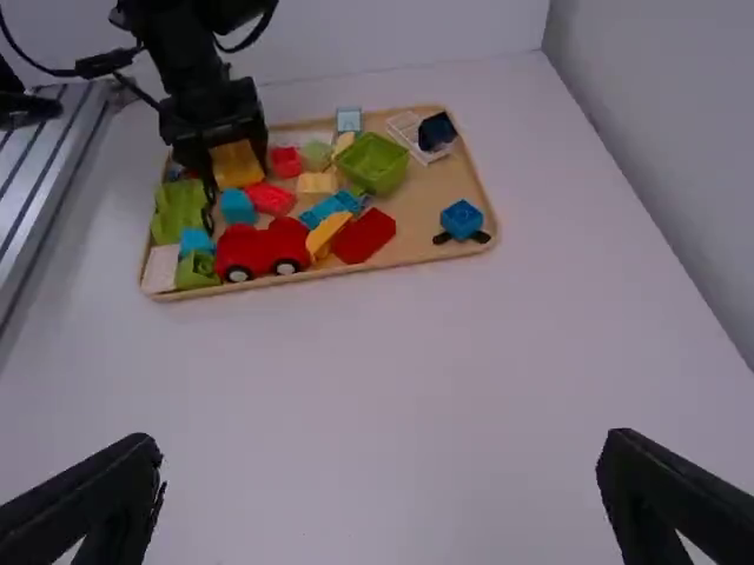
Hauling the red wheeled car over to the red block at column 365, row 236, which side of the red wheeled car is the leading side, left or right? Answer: Right
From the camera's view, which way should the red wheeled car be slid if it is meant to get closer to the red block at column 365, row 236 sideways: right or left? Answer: Right
